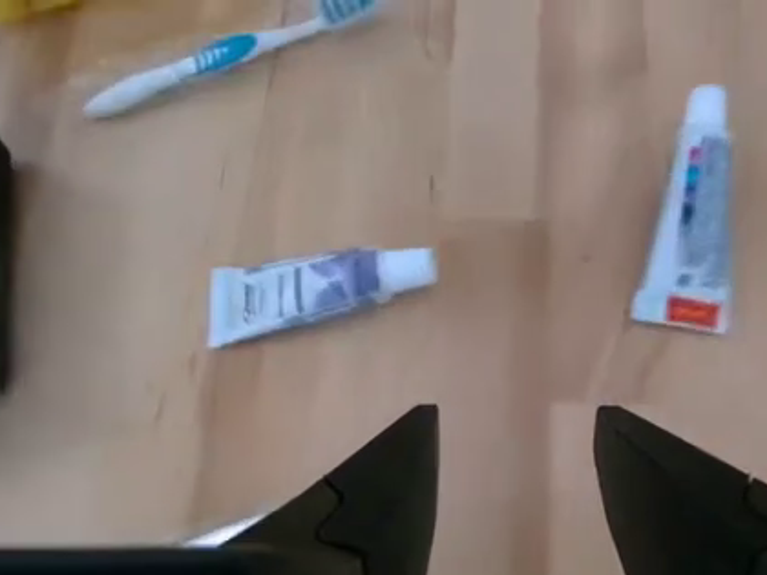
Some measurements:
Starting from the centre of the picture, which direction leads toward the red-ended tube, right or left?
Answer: right
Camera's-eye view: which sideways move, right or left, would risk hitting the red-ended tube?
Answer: right
